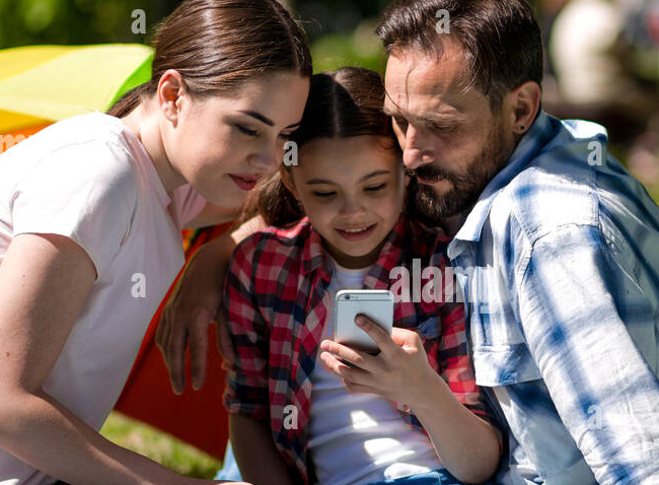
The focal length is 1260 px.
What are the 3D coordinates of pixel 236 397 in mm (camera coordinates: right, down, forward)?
(-253, 422, 3443)

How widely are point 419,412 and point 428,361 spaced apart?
0.42 feet

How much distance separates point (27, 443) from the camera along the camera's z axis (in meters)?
2.87

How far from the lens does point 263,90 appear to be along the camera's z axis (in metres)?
3.04

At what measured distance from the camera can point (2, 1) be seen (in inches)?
401

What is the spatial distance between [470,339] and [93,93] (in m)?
1.38

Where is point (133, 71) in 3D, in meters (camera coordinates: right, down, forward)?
(-0.58, -0.51, 3.87)

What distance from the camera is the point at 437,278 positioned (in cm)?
329

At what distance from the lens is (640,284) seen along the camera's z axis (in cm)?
310

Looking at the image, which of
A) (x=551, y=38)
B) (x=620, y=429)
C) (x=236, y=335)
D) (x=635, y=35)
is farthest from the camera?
(x=635, y=35)

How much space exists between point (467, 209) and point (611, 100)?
33.0ft

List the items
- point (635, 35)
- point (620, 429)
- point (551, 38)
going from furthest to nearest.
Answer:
point (635, 35), point (551, 38), point (620, 429)

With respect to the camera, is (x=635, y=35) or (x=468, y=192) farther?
(x=635, y=35)

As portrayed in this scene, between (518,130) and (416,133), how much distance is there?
0.98 feet

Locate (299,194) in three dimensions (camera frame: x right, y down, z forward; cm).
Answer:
(-8, -12, 326)

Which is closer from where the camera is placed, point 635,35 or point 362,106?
point 362,106

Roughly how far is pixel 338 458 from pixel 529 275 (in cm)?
75

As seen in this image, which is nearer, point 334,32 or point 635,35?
point 635,35

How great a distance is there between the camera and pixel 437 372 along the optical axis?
3193 millimetres

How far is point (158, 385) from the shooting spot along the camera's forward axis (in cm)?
402

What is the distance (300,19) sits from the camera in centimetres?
347

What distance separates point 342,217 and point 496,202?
0.39 m

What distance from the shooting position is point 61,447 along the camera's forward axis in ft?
9.45
